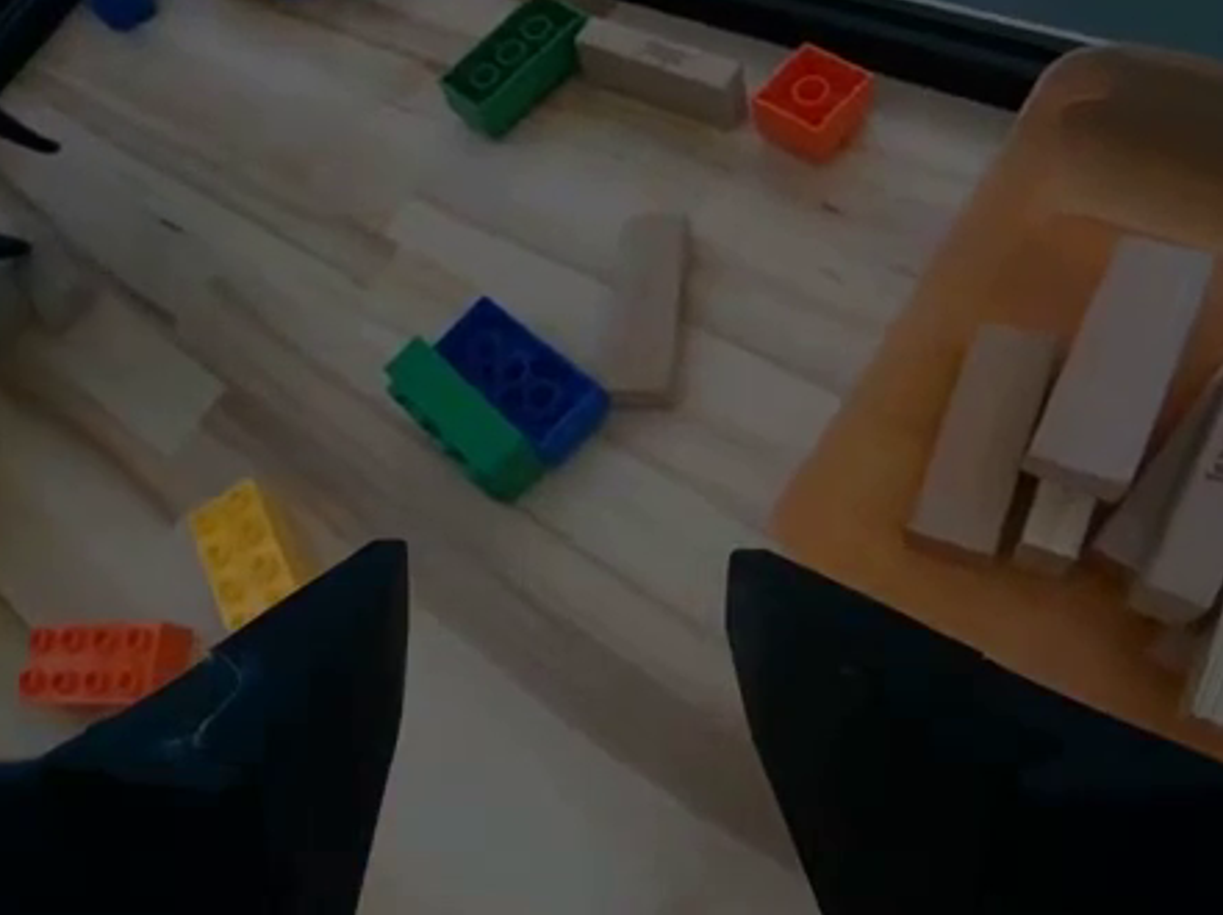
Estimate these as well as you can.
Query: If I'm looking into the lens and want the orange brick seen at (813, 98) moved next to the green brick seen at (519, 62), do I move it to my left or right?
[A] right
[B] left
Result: A
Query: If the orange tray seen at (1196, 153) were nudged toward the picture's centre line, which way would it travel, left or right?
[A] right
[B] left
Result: B
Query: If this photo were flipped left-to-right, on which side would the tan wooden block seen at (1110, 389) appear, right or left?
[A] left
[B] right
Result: A
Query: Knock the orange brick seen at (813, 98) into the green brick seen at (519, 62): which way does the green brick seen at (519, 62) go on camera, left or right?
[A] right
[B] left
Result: B
